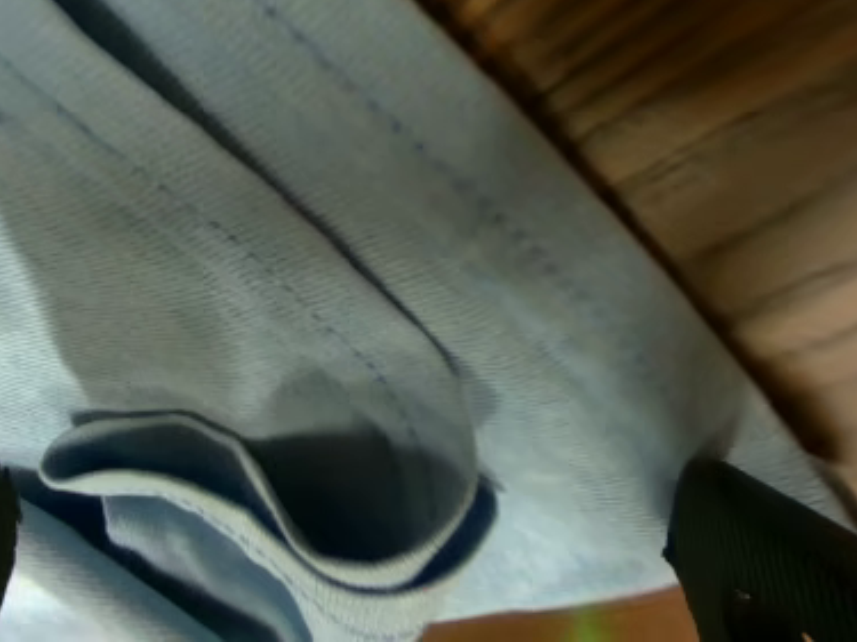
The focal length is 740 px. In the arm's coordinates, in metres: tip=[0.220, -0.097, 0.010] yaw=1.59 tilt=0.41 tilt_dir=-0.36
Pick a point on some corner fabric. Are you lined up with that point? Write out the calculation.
Corner fabric: pixel (163, 243)
Spot straight below the gripper: (352, 437)
Offset right in the picture ≈ -0.023 m
Offset up in the picture ≈ 0.029 m
Picture right, in the arm's axes = (cos(yaw), sin(yaw)) = (cos(1.59), sin(1.59)) = (-0.019, 1.000)
Picture up, in the arm's axes = (-sin(yaw), cos(yaw)) = (-1.000, -0.019)
Move = offset right × picture right + offset up × picture up = -0.023 × (-0.019, 1.000) + 0.029 × (-1.000, -0.019) = (-0.029, -0.024) m
New position = tip + move = (0.220, -0.097) + (-0.029, -0.024) = (0.191, -0.121) m
Distance to move = √((-0.029)² + (-0.024)²) = 0.038 m
Lined up (within 0.02 m)? 0.038 ≥ 0.02, so no
